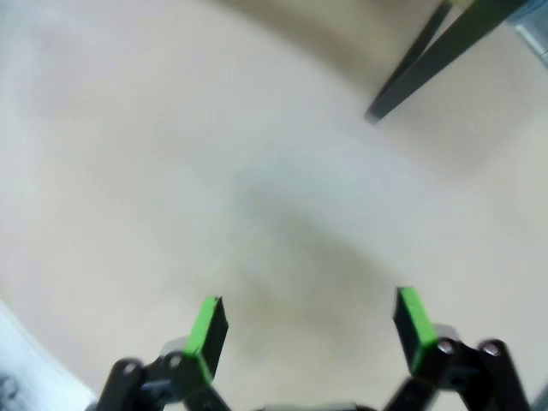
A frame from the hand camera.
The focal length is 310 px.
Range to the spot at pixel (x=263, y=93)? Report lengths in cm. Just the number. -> 21.9
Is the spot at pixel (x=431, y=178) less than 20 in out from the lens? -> yes
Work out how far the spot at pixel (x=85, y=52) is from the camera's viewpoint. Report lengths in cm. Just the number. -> 22.4
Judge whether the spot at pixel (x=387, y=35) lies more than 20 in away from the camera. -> no
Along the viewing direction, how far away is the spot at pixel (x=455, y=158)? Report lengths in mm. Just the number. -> 212
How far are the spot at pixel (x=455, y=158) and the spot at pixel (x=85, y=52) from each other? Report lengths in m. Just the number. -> 0.331
